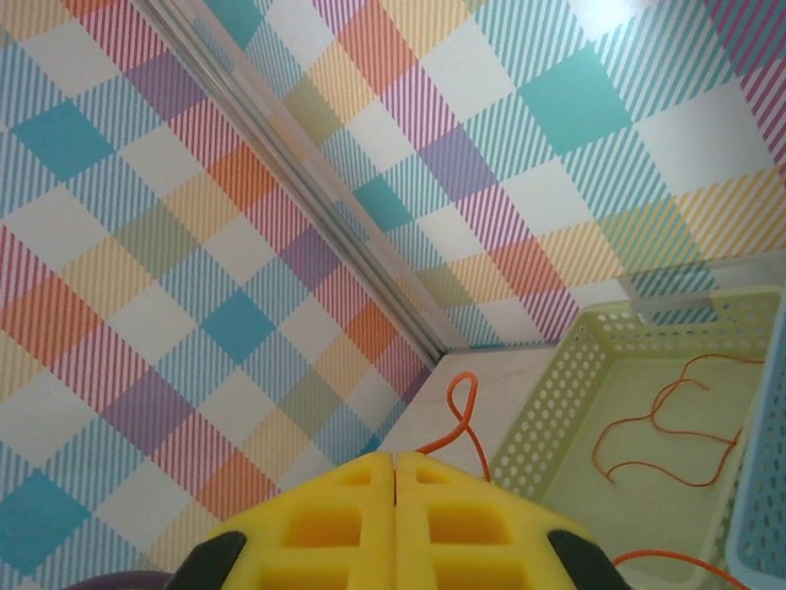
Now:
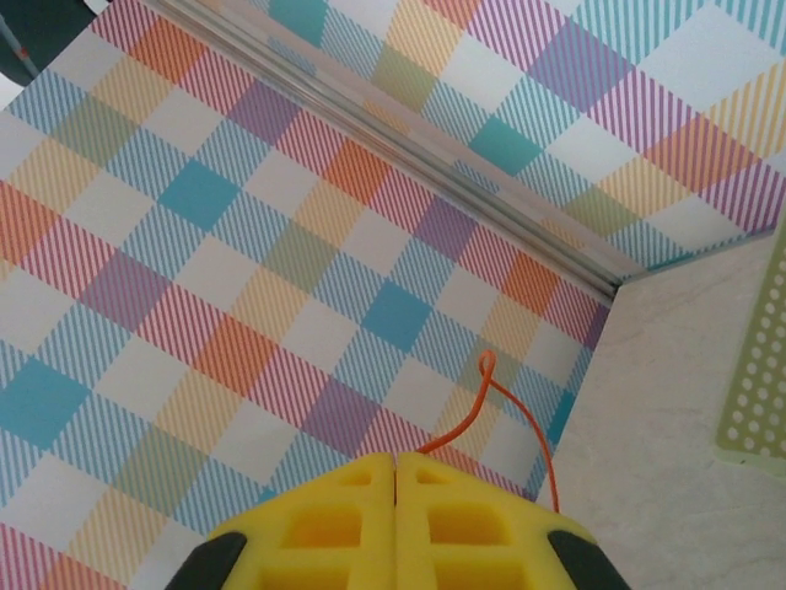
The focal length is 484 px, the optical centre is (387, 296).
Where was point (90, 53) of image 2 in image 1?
out of view
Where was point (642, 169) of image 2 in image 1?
[485, 263]
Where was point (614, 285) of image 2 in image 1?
[440, 353]
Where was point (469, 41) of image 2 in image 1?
[378, 106]
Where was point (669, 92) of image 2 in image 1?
[517, 212]
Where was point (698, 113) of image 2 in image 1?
[533, 236]
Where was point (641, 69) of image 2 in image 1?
[502, 186]
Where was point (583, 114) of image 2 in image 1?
[452, 203]
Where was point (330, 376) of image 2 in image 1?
[152, 368]
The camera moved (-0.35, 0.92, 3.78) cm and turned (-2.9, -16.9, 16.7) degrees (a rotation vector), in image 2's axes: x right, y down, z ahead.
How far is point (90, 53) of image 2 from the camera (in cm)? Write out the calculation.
Same point in image 1: out of view, so can't triangulate
Estimated depth ≈ 72.2 cm
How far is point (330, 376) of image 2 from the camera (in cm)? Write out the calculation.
Same point in image 1: (152, 368)
Lens distortion: small
Without the rotation = (152, 368) rotated by (2.9, 16.9, -16.7) degrees = (333, 377)
Parallax in x = 333 − 330 = 3 px, too small to triangulate
Estimated depth ≈ 70.6 cm
